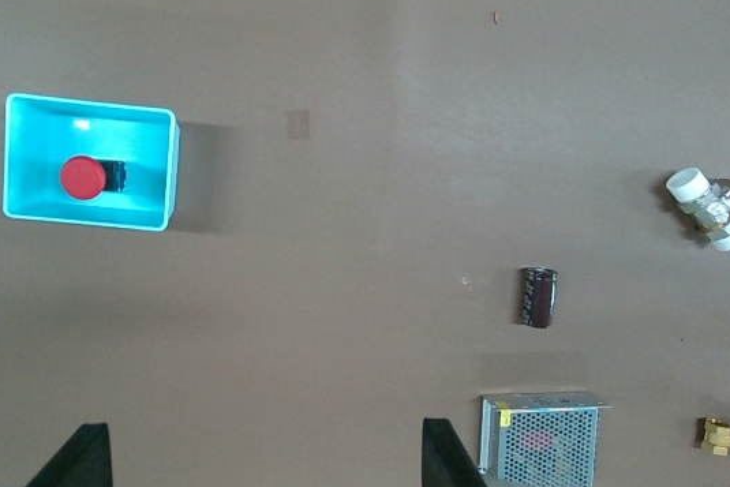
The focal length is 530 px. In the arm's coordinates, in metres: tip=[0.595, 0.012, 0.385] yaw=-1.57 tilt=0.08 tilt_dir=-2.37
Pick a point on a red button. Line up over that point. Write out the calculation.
Red button: pixel (82, 176)
Spot straight below the gripper: (273, 240)
Offset right in the picture ≈ -0.163 m
Offset up in the picture ≈ 0.072 m
Picture right, in the arm's axes = (cos(yaw), sin(yaw)) = (cos(-1.57), sin(-1.57)) = (0.001, -1.000)
Picture up, in the arm's axes = (-sin(yaw), cos(yaw)) = (1.000, 0.001)
Move = offset right · picture right + offset up · picture up = -0.163 · (0.001, -1.000) + 0.072 · (1.000, 0.001) = (0.072, 0.163) m
Target = tip + move = (0.595, 0.012) + (0.072, 0.163) = (0.667, 0.175) m
Distance to move = √(0.072² + 0.163²) = 0.178 m
Already lined up (within 0.02 m)? 0.178 ≥ 0.02, so no
